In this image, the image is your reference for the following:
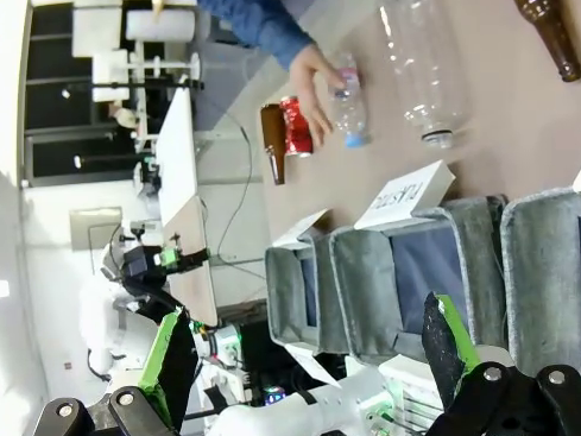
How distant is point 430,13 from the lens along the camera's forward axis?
550 millimetres

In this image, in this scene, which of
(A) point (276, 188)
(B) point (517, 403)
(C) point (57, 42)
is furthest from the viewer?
(C) point (57, 42)

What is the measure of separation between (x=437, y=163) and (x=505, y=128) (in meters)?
0.102

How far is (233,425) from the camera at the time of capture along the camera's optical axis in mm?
820

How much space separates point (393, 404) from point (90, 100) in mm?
5877

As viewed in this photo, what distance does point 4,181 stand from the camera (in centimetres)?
443.3

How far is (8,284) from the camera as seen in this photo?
165.81 inches

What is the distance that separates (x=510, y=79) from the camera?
1.483 ft

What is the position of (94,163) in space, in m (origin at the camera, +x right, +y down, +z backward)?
(-2.659, -0.737, -5.459)

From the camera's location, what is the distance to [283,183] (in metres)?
1.028

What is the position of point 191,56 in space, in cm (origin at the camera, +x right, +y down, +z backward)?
(-113.9, -186.4, -469.8)

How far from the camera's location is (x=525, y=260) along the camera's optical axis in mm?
392

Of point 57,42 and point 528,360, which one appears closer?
point 528,360

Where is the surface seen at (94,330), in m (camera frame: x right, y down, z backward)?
(-0.408, 0.236, -0.823)

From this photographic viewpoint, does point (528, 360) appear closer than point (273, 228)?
Yes

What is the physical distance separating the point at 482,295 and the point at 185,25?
15.154 feet

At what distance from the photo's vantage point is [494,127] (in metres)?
0.487

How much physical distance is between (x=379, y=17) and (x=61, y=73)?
5938 millimetres

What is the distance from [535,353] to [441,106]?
13.68 inches

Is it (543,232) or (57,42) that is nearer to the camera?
(543,232)

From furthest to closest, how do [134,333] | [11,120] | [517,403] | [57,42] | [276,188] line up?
[57,42] > [11,120] > [276,188] > [134,333] > [517,403]

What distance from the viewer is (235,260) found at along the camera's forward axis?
2.499 metres

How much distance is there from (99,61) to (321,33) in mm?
3342
